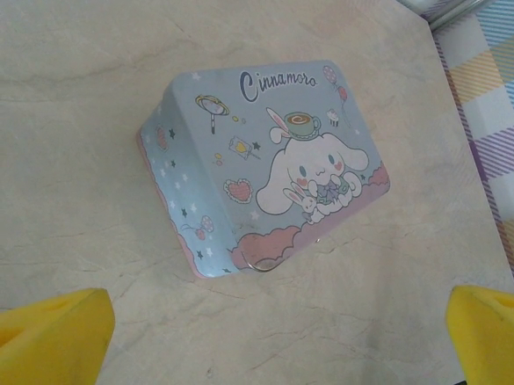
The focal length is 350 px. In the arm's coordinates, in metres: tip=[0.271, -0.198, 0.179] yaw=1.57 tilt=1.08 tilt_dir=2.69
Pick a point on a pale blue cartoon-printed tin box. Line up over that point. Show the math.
Pale blue cartoon-printed tin box: pixel (263, 164)
Spot straight below the gripper: (108, 330)
Error right in the picture ≈ 0.054 m
Error up in the picture ≈ 0.096 m
Picture right, in the arm's axes = (cos(yaw), sin(yaw)) = (cos(1.57), sin(1.57)) = (0.001, 1.000)
Picture up, in the arm's axes = (-sin(yaw), cos(yaw)) = (-1.000, 0.001)
Move = error right × picture right + error up × picture up = 0.054 × (0.001, 1.000) + 0.096 × (-1.000, 0.001) = (-0.096, 0.054) m
Goal = tip + move = (0.271, -0.198) + (-0.096, 0.054) = (0.175, -0.144) m
Distance to move = √((-0.096)² + 0.054²) = 0.110 m
Already lined up (within 0.02 m)? 0.110 ≥ 0.02, so no
